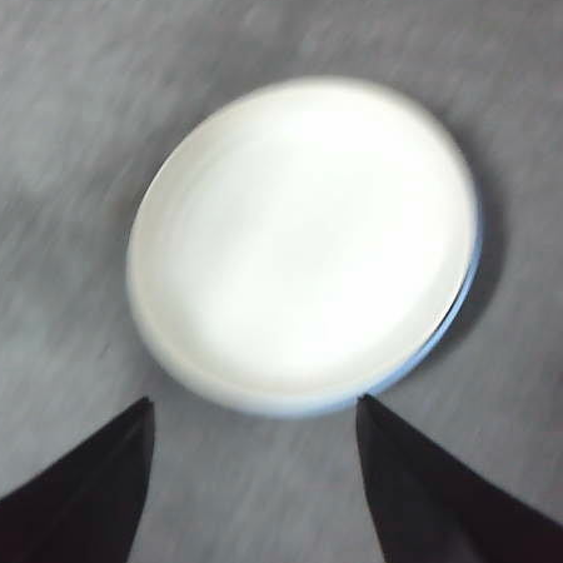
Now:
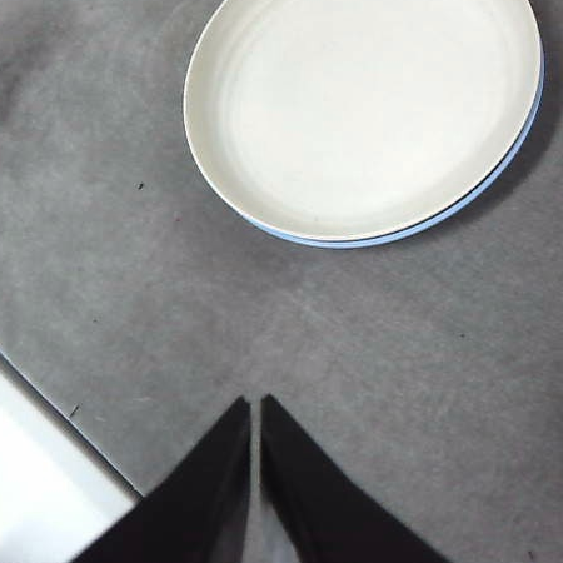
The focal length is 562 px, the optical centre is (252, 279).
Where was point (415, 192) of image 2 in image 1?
[375, 339]
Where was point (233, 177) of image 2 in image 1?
[191, 340]
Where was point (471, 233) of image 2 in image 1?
[439, 377]
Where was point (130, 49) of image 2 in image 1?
[82, 213]
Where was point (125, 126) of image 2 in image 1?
[84, 292]
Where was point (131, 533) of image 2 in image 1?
on the gripper
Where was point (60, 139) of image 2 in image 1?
[22, 311]
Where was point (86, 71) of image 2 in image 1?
[43, 240]
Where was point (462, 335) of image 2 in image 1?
hidden
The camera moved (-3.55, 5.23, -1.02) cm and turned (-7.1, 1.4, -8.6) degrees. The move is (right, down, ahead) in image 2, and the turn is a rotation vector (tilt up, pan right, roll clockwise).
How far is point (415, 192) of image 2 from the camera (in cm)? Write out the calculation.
In image 1: (375, 339)
Lens distortion: small
Without the rotation = (375, 339) rotated by (7.1, -1.4, 8.6) degrees = (355, 286)
Disparity in y = 286 − 192 = 94 px
Pixels from centre = 286 − 279 = 7 px
Depth = (focal length × move down − pixels from centre × move ahead) ÷ disparity = (562 × 5.23 − 7 × (-1.02)) ÷ 94 = (2939.26 − (-7.14)) ÷ 94 = 2946.4 ÷ 94 = 31.3 cm
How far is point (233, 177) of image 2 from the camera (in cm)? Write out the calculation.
In image 1: (191, 340)
Lens distortion: small
Without the rotation = (191, 340) rotated by (7.1, -1.4, 8.6) degrees = (174, 260)
Disparity in y = 260 − 177 = 83 px
Pixels from centre = 260 − 279 = -19 px
Depth = (focal length × move down − pixels from centre × move ahead) ÷ disparity = (562 × 5.23 − (-19) × (-1.02)) ÷ 83 = (2939.26 − 19.38) ÷ 83 = 2919.88 ÷ 83 = 35.2 cm
